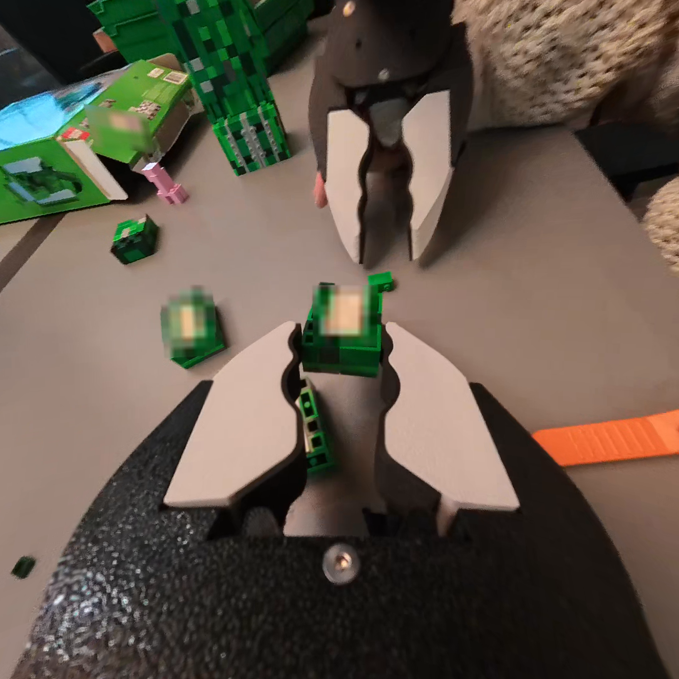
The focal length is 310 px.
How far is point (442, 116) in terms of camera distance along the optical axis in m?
0.184

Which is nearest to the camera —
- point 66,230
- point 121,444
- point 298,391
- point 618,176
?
point 298,391

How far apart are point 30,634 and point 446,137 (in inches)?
12.72

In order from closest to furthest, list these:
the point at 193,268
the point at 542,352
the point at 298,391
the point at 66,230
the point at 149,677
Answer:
the point at 149,677
the point at 298,391
the point at 542,352
the point at 193,268
the point at 66,230

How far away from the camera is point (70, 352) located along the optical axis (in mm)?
251

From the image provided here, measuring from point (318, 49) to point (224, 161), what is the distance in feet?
1.059

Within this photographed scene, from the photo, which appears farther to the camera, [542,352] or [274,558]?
[542,352]

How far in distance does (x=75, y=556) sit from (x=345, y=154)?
21.9 cm

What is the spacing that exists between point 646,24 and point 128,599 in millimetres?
377

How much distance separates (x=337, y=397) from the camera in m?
0.176

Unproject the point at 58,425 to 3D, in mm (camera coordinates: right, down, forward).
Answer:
(-192, 60, 210)

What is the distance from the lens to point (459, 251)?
0.217m

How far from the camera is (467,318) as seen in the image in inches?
7.33

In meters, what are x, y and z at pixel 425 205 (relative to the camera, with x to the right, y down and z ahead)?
(0.053, -0.082, 0.192)

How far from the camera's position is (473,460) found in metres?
0.070

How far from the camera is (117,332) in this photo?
9.89 inches

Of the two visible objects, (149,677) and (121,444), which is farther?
(121,444)

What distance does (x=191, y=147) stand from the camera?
1.423ft

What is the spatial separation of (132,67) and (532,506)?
2.062 feet

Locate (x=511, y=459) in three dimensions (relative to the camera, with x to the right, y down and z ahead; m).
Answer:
(0.039, 0.027, 0.070)

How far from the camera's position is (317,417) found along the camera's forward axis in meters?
0.153

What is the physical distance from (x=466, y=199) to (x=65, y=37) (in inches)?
59.60

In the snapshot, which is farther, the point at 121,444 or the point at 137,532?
the point at 121,444
